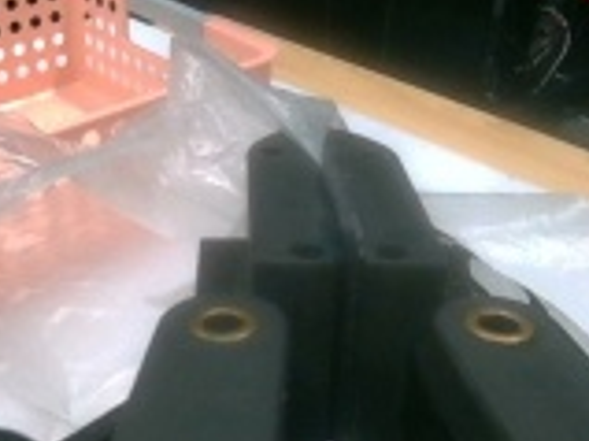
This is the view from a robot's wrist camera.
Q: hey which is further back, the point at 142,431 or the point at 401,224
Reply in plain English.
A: Of the point at 142,431 and the point at 401,224, the one with the larger depth is the point at 401,224.
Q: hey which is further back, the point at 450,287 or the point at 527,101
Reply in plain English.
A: Of the point at 450,287 and the point at 527,101, the one with the larger depth is the point at 527,101.
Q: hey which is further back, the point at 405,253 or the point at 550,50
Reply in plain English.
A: Of the point at 405,253 and the point at 550,50, the one with the larger depth is the point at 550,50.
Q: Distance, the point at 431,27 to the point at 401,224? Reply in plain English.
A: As the crow flies, the point at 431,27 to the point at 401,224 is 167.6 centimetres.
